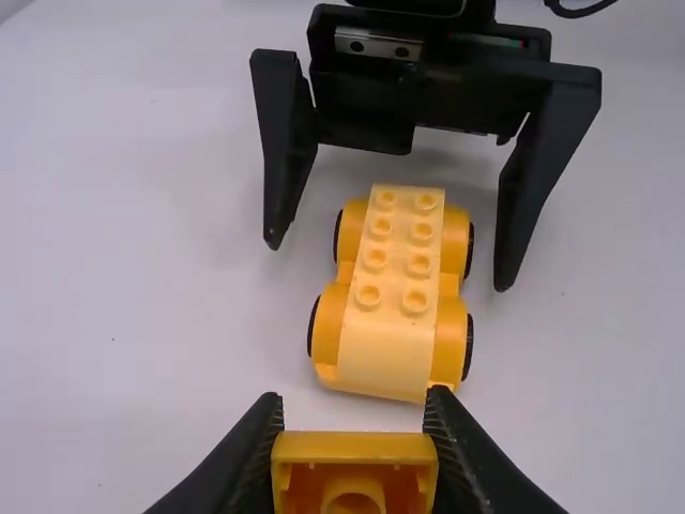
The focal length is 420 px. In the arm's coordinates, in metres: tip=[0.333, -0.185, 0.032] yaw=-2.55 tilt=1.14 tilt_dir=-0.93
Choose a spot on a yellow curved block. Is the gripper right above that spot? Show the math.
Yellow curved block: at (391, 321)
Spot straight below the gripper: (373, 480)
Offset right in the picture: about 0.011 m
Offset up in the picture: about 0.041 m
Picture right, in the arm's axes = (cos(yaw), sin(yaw)) = (cos(-2.55), sin(-2.55)) = (-0.830, -0.558)
Picture up, in the arm's axes = (-sin(yaw), cos(yaw)) = (0.558, -0.830)
Move = offset right * picture right + offset up * picture up = 0.011 * (-0.830, -0.558) + 0.041 * (0.558, -0.830) = (0.014, -0.040) m
Goal = tip + move = (0.333, -0.185) + (0.014, -0.040) = (0.347, -0.225) m
Distance to move = sqrt(0.014^2 + (-0.040)^2) = 0.042 m
Lined up (within 0.02 m)? 0.042 >= 0.02, so no
